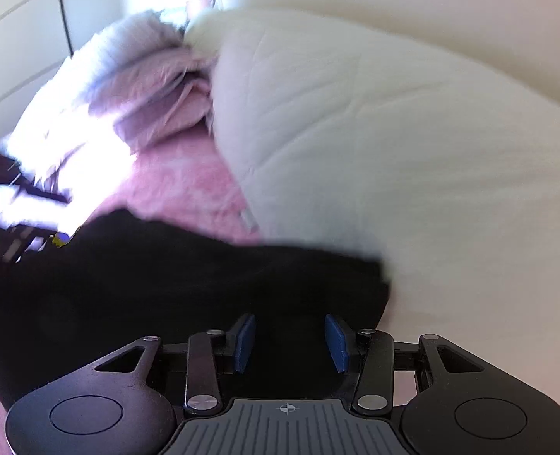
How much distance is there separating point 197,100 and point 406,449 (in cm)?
59.1

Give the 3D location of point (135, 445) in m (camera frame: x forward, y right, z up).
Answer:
(0.036, -0.027, -0.039)

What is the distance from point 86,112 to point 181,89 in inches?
7.64

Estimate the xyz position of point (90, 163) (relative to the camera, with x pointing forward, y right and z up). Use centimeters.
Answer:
(46.7, -37.0, 13.3)

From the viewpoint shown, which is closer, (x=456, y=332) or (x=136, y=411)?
(x=136, y=411)

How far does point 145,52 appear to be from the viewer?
1.544ft

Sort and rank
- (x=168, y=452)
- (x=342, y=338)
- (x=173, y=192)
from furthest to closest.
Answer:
(x=173, y=192), (x=342, y=338), (x=168, y=452)

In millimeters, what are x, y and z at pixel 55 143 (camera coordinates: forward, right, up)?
(440, -459, 183)

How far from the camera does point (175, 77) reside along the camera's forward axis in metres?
0.484

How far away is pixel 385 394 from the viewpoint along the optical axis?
0.056 m

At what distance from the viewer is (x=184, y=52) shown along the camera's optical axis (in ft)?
1.587

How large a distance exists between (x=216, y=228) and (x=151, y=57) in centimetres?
41.4

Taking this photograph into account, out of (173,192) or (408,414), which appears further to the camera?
(173,192)

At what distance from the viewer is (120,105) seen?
0.450 m

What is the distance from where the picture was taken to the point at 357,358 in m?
0.086

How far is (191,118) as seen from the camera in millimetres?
516

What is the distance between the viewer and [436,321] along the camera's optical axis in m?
0.132

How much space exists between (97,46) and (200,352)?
2.084 feet

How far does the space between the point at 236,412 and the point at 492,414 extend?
5.7cm

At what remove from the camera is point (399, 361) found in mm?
82

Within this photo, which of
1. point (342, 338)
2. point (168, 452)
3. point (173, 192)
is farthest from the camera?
point (173, 192)

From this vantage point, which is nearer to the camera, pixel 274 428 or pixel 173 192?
pixel 274 428
